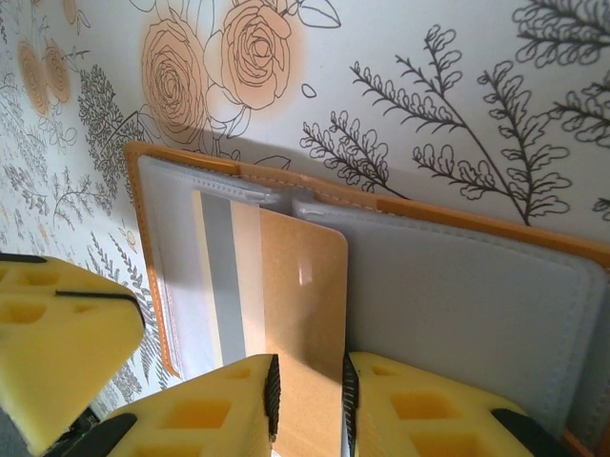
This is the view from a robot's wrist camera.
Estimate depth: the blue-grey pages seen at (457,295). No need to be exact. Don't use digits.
Three inches
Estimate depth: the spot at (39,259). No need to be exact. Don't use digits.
Five inches
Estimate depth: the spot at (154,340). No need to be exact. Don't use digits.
Eight inches
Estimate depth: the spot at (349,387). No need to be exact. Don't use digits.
Three inches
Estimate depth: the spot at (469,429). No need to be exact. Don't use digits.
Two inches
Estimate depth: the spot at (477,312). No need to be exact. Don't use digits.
Three inches
